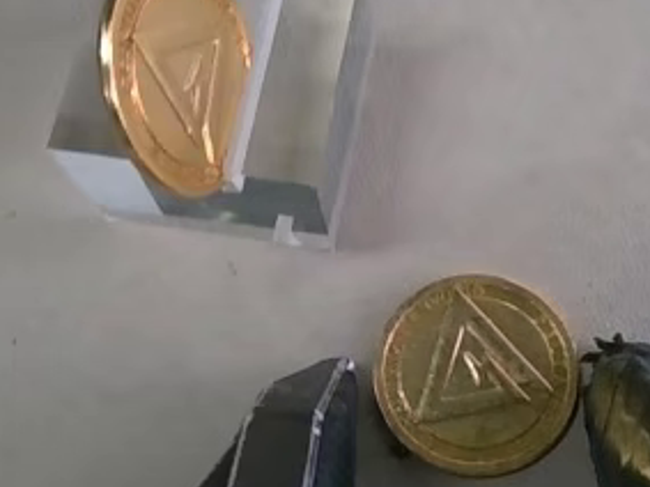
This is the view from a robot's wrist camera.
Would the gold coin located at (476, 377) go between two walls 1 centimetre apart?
No
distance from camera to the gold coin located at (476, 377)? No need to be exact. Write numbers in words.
Ten centimetres
